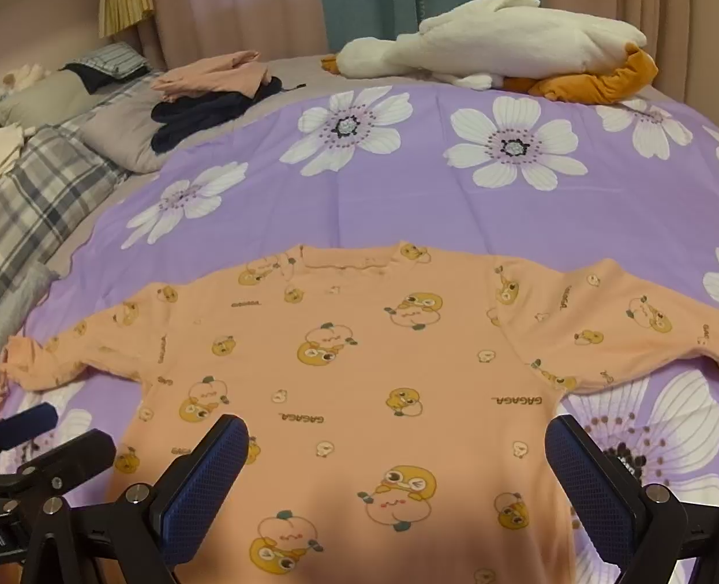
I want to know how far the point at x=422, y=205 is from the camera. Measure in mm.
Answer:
Depth: 424 mm.
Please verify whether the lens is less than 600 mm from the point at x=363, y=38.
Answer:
No
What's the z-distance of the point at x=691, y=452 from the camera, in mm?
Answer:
Its depth is about 153 mm.
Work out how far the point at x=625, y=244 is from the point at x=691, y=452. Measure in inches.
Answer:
roughly 9.7 in
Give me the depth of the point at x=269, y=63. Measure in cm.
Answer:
I'd say 115.6 cm.
